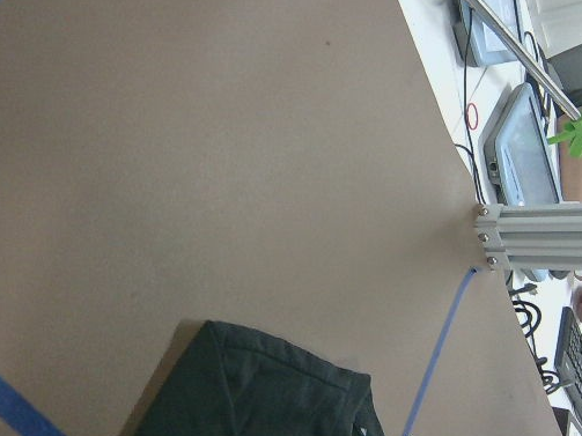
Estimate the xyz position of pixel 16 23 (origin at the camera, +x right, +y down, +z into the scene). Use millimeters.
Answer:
(-110, -78, 214)

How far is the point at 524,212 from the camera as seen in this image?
521mm

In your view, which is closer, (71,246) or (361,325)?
(71,246)

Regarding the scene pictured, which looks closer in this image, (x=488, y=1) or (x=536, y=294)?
(x=488, y=1)

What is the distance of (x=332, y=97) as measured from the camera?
375mm

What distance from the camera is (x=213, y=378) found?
0.281 m

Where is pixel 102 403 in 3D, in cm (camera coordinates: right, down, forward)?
(-8.3, 8.1, 23.9)

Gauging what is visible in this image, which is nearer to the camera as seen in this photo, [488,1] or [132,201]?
[132,201]

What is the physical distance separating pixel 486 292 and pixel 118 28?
464mm

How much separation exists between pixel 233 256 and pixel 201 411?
8.1cm

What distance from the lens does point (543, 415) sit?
0.703m

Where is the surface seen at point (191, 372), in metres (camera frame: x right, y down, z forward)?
(-0.050, 0.078, 0.272)

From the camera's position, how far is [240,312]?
300 mm

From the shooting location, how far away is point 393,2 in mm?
443

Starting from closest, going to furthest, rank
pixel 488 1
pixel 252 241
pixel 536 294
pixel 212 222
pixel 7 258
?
pixel 7 258
pixel 212 222
pixel 252 241
pixel 488 1
pixel 536 294

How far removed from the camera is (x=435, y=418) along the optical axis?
472 mm

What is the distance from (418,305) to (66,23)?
34.4 centimetres

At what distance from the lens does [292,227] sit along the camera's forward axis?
33.7 centimetres

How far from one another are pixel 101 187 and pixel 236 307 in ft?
0.333

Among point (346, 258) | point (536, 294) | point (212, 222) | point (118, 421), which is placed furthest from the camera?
point (536, 294)

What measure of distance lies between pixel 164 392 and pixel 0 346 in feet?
0.268

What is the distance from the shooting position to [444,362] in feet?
1.611

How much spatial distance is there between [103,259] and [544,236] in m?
0.420
